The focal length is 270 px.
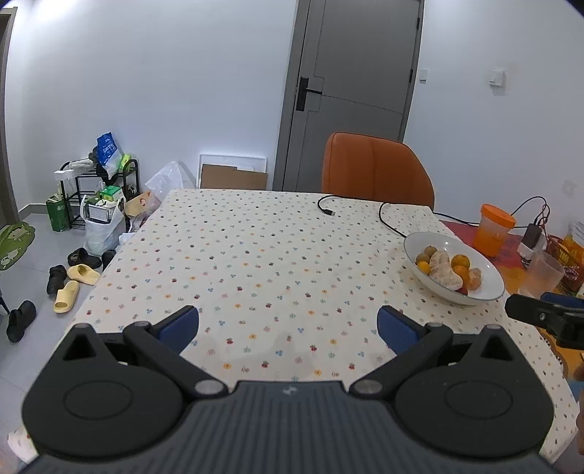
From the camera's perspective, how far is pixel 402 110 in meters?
1.657

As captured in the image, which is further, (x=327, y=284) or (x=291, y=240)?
(x=291, y=240)

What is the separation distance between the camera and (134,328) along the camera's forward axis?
8.3 centimetres

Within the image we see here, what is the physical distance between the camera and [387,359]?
267 millimetres

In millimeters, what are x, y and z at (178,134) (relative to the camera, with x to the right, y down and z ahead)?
(-757, -744, 1633)

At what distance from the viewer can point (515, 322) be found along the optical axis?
0.332 m

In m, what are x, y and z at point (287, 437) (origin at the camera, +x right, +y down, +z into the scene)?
(0.000, 0.038, 0.044)

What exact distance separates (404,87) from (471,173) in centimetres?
88.9

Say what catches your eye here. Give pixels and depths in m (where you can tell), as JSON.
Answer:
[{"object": "white bowl", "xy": [485, 271], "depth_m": 0.417}, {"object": "floor", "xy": [39, 267]}]

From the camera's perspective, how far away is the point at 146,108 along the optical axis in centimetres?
150.4

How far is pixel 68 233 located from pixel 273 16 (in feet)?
7.017

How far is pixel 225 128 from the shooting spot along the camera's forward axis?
165.4 cm

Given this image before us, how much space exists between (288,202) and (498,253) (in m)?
0.573

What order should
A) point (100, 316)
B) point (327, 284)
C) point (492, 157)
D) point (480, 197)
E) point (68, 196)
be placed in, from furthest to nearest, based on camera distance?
1. point (68, 196)
2. point (480, 197)
3. point (492, 157)
4. point (327, 284)
5. point (100, 316)

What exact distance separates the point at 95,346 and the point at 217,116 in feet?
5.965

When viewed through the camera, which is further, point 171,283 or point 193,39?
point 193,39

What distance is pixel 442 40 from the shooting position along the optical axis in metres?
1.137

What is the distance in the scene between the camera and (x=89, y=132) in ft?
4.923
